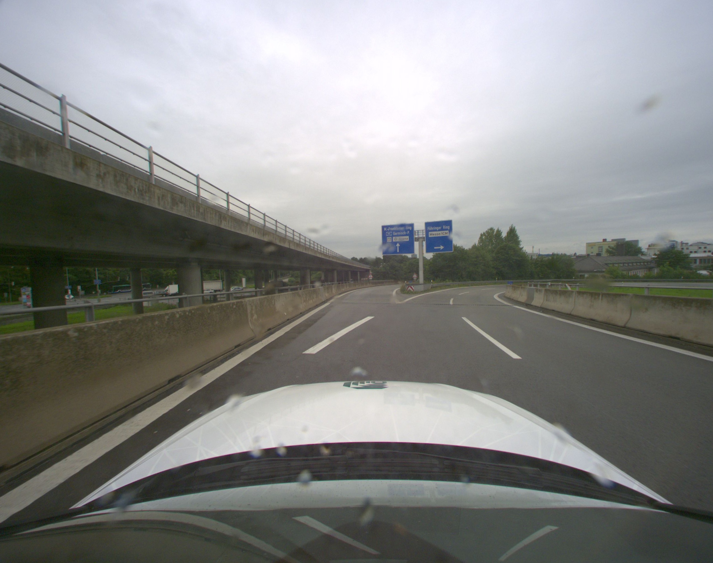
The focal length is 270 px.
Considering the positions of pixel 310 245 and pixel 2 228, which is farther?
pixel 310 245

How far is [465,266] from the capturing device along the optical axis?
50.0 m

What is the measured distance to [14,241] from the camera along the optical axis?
7.53 m

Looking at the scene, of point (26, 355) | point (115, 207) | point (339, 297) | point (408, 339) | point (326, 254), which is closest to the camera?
point (408, 339)

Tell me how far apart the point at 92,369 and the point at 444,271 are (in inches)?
2031

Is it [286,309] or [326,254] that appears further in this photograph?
[326,254]

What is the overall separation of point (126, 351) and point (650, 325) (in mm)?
11428

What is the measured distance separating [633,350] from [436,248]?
3210 centimetres

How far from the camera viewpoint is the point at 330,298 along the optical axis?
22.2 m

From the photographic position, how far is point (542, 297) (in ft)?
47.0

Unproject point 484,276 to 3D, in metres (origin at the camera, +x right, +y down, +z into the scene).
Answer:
(25.77, -0.73, 55.75)

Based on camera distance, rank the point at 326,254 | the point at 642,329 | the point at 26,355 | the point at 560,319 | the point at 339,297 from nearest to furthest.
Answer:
1. the point at 642,329
2. the point at 560,319
3. the point at 339,297
4. the point at 26,355
5. the point at 326,254

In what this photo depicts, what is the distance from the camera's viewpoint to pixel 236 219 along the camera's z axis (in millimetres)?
12979

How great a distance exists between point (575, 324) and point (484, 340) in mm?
4733

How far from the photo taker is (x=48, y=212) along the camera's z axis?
8058 millimetres

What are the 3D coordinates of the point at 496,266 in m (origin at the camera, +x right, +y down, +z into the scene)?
(29.36, -2.83, 57.95)

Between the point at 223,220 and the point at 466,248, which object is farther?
the point at 466,248

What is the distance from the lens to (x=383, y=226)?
128 ft

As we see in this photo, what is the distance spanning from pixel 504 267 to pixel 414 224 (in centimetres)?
3317

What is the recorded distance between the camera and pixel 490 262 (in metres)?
56.5

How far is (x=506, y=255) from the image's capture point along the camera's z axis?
2276 inches

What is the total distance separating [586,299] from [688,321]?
4006 millimetres

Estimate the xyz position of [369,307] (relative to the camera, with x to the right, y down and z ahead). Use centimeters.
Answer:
(44, 156, 1554)
